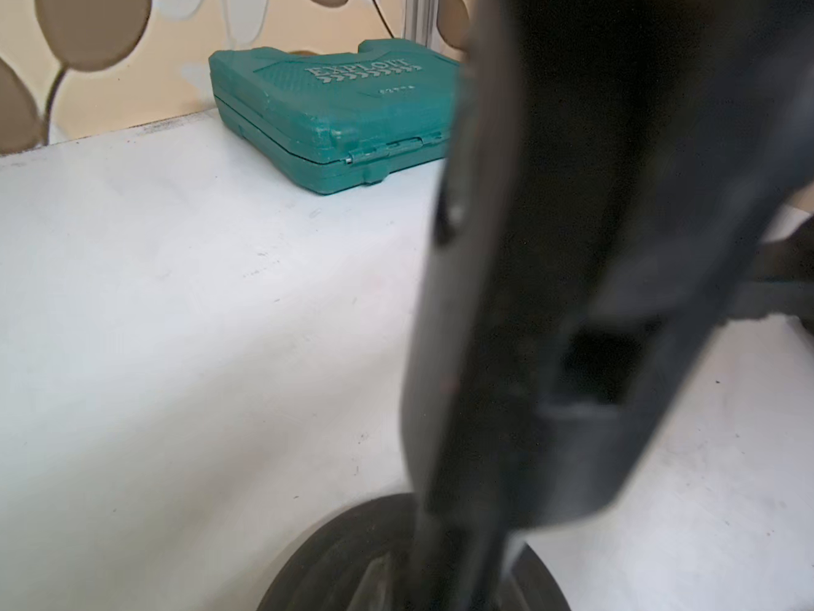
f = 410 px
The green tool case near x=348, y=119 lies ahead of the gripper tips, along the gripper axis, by 290mm.
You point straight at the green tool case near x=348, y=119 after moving 69mm left and 93mm up.
